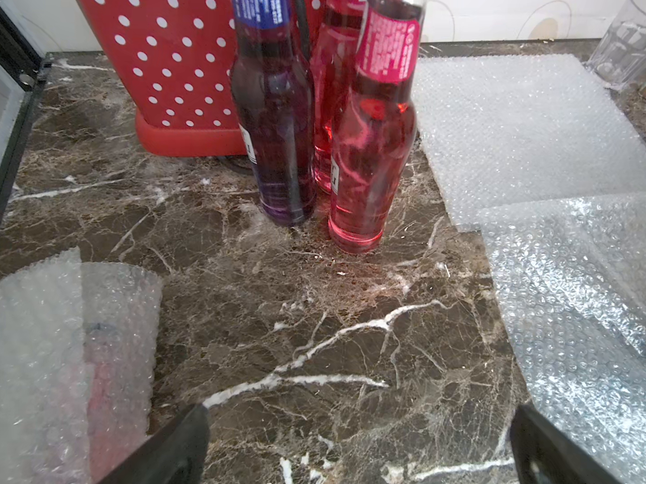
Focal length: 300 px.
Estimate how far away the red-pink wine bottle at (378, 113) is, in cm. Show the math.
Real size ≈ 4.3 cm
Edge pixels: (345, 105), (415, 122)
Size in pixels = √((415 − 345)² + (122 − 105)²) = 72 px
Depth = focal length × real size / size in pixels = 300 × 4.3 / 72 = 17.9 cm
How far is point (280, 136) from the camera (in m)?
0.204
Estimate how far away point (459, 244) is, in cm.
30.9
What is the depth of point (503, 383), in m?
0.254
